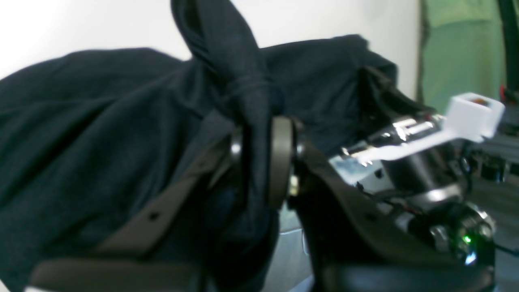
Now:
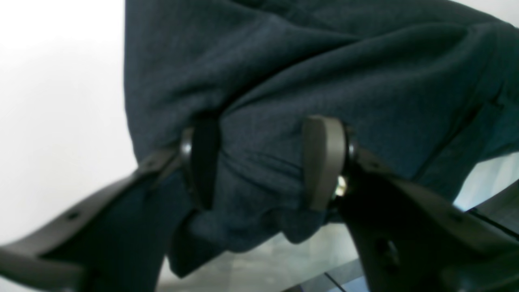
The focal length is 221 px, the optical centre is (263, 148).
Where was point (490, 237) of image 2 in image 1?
on the gripper
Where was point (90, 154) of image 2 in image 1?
out of view
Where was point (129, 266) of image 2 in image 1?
on the gripper
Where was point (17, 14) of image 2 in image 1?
out of view
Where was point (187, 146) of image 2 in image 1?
moved
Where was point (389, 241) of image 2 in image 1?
on the gripper
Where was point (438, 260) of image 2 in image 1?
on the gripper
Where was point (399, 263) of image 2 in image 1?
on the gripper
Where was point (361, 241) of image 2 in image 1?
on the gripper
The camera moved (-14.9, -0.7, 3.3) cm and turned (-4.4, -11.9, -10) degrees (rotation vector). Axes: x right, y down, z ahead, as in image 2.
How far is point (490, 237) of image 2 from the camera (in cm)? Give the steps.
Same point in image 1: it moves with the camera, so can't triangulate
Depth by eye ≈ 4.7 cm
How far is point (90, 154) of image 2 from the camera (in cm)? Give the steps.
Same point in image 1: out of view, so can't triangulate
Depth by eye ≈ 10.9 cm
